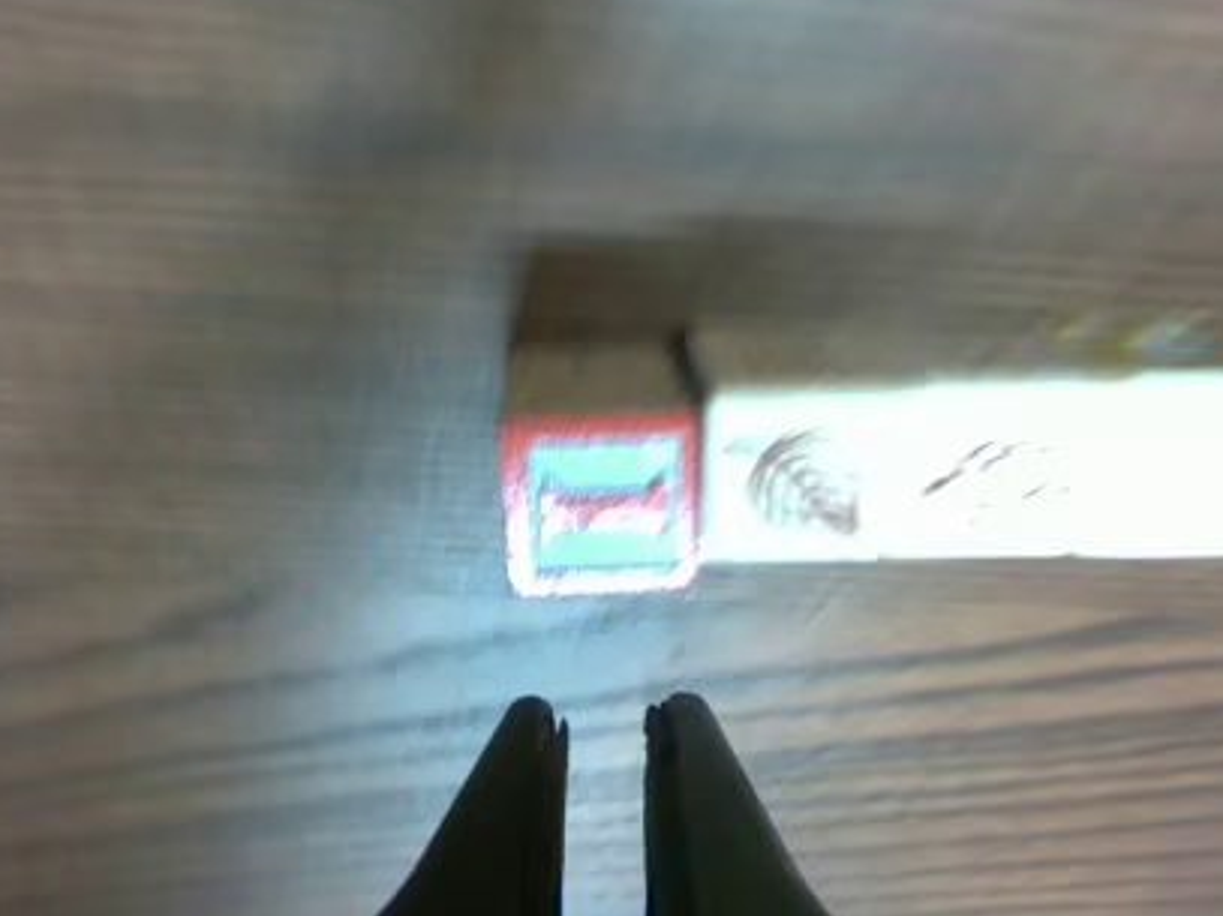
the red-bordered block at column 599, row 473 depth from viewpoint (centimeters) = 14.5
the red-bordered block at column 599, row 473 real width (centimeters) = 2.8
